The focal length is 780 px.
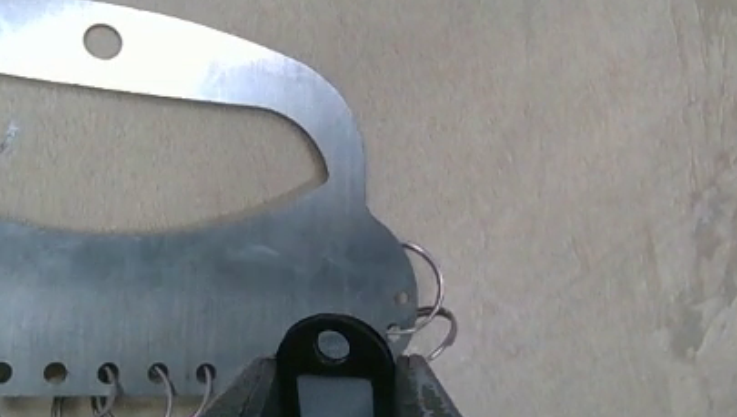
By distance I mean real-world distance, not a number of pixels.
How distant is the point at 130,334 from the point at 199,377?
18 millimetres

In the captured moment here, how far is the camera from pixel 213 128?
0.589 feet

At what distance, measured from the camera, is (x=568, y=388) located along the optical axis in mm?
215

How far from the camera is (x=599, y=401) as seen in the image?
219 millimetres

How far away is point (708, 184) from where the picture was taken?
0.24 meters

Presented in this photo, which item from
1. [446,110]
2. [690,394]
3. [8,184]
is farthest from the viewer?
[690,394]

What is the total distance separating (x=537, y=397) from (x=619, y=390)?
1.14 inches

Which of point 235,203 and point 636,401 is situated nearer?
point 235,203

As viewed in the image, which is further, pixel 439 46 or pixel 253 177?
pixel 439 46

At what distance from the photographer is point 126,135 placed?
0.561 feet

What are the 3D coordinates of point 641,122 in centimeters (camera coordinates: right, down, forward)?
(8.2, -2.5, 23.3)

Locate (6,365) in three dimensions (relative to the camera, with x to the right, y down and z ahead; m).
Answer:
(-0.073, 0.032, 0.157)

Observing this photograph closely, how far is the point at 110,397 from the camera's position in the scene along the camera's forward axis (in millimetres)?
165

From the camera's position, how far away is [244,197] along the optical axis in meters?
0.18

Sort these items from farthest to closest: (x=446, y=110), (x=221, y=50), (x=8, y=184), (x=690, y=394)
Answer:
(x=690, y=394) > (x=446, y=110) > (x=221, y=50) > (x=8, y=184)

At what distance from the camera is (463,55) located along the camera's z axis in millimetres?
209

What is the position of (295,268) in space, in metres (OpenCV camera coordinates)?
(-0.017, 0.014, 0.184)

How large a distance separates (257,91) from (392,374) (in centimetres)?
7.8

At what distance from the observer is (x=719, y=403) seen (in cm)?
23.9

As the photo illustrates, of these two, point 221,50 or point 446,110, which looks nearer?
point 221,50

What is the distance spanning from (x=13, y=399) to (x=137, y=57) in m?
0.08

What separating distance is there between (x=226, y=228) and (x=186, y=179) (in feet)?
0.05

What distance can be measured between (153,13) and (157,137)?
2.8 cm
